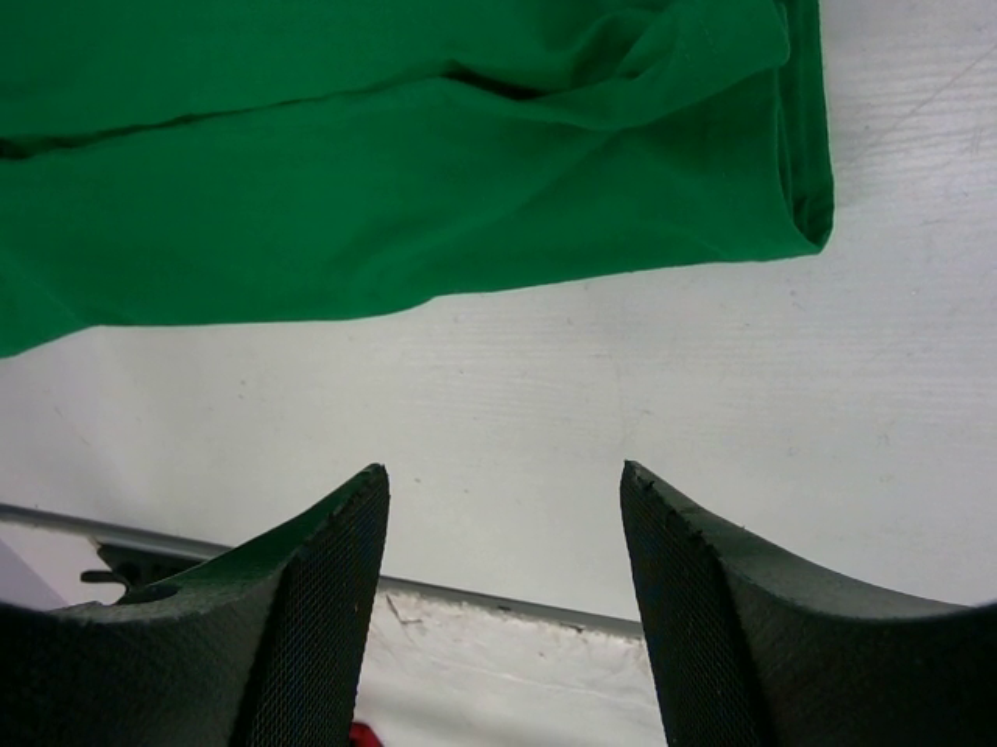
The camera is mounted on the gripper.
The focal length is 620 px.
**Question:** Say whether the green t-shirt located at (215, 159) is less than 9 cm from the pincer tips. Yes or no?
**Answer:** no

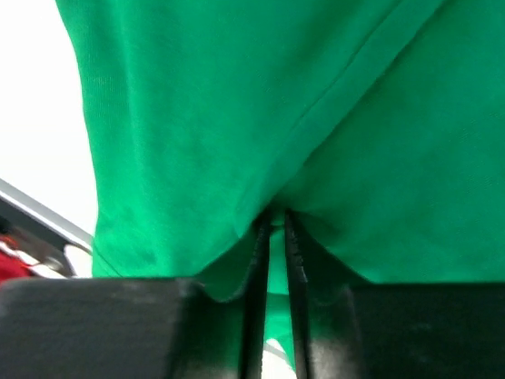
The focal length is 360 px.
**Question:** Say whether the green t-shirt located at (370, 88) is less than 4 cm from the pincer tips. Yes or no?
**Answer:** no

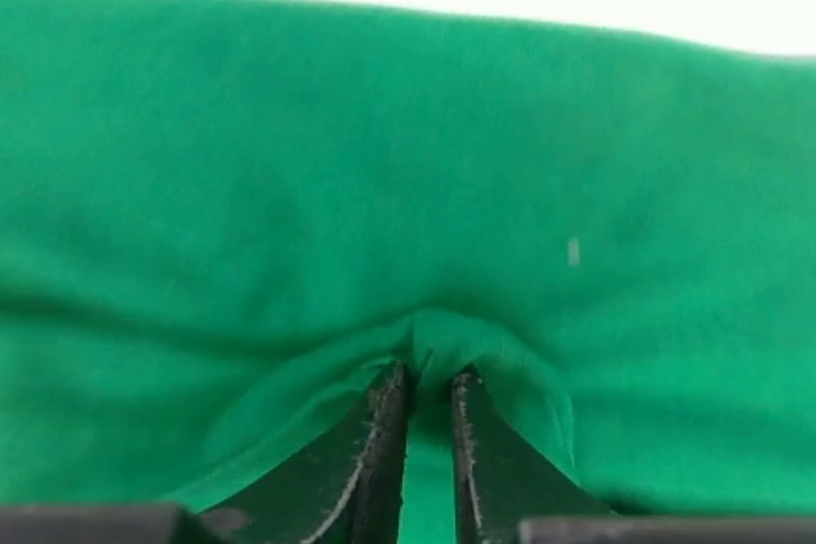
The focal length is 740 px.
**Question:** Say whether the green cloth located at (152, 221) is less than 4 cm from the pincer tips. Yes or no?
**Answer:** no

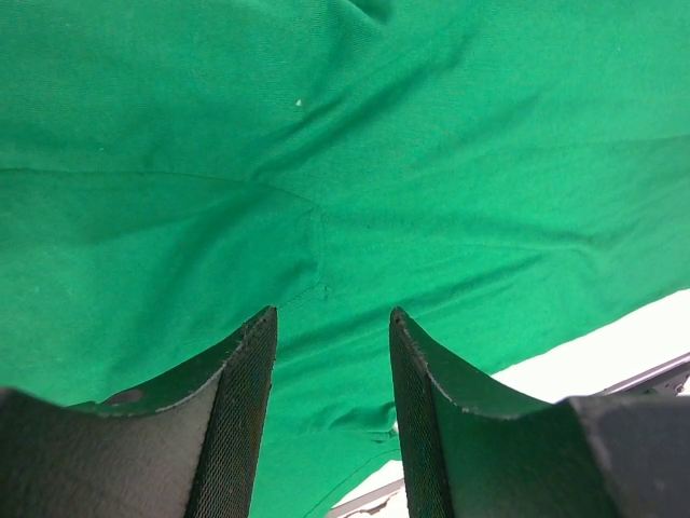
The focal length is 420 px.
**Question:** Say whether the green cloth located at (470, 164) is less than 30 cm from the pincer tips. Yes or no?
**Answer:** yes

